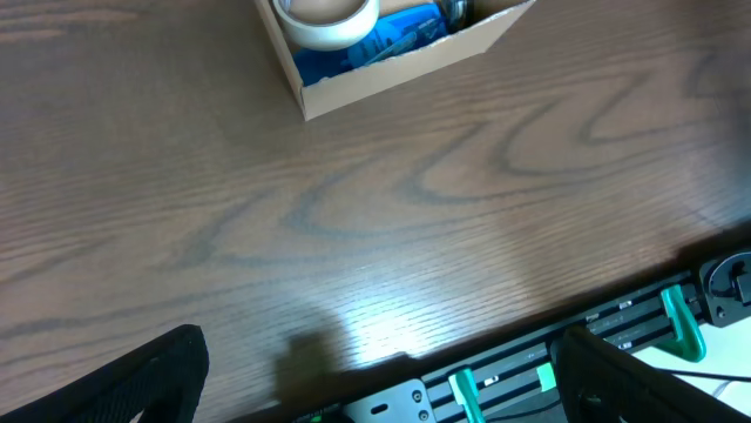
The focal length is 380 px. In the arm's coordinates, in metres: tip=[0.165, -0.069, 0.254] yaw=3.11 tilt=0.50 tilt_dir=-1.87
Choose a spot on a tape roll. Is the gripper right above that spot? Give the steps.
Tape roll: pixel (330, 37)
Where the gripper would land: (335, 256)
Gap right in the picture ~ -0.009 m
Gap up in the picture ~ 0.186 m
Picture right, in the arm's axes = (cos(yaw), sin(yaw)) = (cos(3.11), sin(3.11)) = (-1.000, 0.032)
Picture up, in the arm's axes = (-sin(yaw), cos(yaw)) = (-0.032, -1.000)
Move = gap right * picture right + gap up * picture up = -0.009 * (-1.000, 0.032) + 0.186 * (-0.032, -1.000) = (0.003, -0.186) m
Goal = tip + move = (0.165, -0.069) + (0.003, -0.186) = (0.168, -0.255) m
Length of the move = sqrt(0.003**2 + (-0.186)**2) = 0.186 m
Lined up (within 0.02 m)? 0.186 >= 0.02, so no
